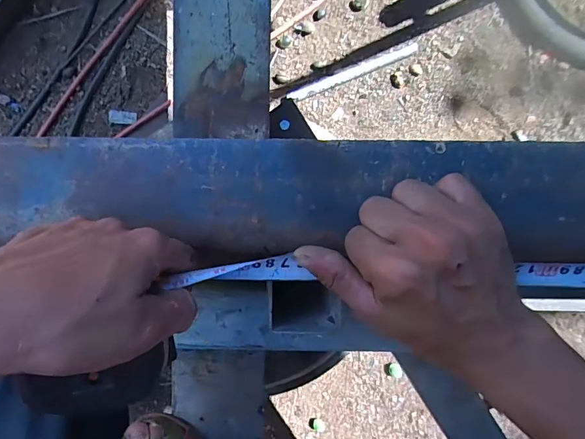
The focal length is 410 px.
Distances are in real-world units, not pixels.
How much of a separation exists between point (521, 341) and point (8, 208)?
32.6 centimetres

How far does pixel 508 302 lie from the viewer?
0.797 feet

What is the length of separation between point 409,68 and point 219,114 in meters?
0.657

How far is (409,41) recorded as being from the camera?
0.921m

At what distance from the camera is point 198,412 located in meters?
0.428

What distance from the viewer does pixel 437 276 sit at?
8.65 inches

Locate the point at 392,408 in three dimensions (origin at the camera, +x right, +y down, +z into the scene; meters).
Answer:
(0.227, 0.437, 0.967)

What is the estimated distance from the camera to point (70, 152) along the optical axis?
25.4 cm

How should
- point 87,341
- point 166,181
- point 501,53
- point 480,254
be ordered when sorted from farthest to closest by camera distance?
point 501,53
point 166,181
point 480,254
point 87,341

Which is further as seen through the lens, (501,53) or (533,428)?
(501,53)

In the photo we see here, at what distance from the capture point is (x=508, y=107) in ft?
3.151

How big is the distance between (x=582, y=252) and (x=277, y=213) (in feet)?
0.658

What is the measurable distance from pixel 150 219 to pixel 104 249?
0.220ft

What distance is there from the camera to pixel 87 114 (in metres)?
0.859

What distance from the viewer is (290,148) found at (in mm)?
265

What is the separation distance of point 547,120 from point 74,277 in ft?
3.478

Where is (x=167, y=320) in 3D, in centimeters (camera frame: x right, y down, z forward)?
(-6.5, 5.3, 20.5)

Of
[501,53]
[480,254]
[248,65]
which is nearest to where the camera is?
[480,254]

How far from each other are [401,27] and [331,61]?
174mm

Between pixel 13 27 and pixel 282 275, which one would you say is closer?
pixel 282 275

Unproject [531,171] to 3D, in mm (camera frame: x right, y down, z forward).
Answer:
(153, -32, 279)

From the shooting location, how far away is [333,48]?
90.5 centimetres

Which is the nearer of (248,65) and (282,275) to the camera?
(282,275)
